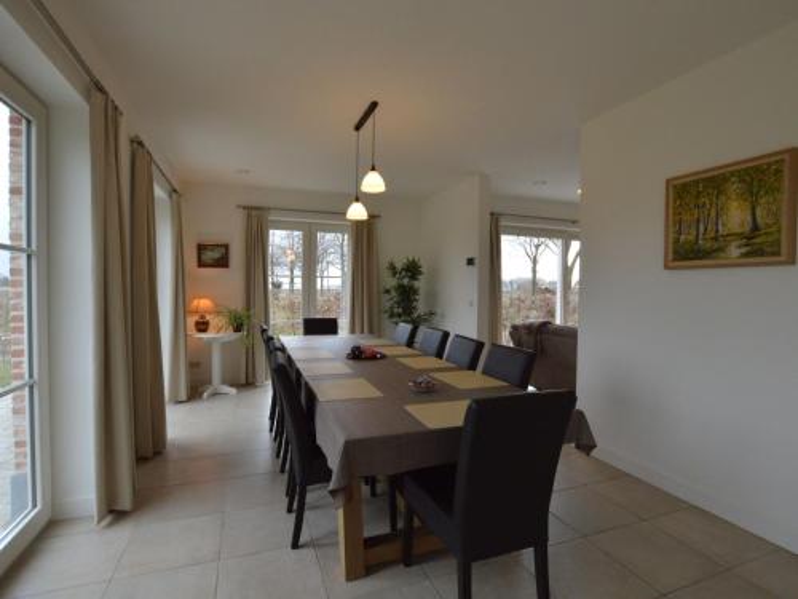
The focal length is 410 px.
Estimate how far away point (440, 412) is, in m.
1.789
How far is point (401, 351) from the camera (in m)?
3.504
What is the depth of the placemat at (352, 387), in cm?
218.0
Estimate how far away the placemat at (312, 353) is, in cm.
328.8
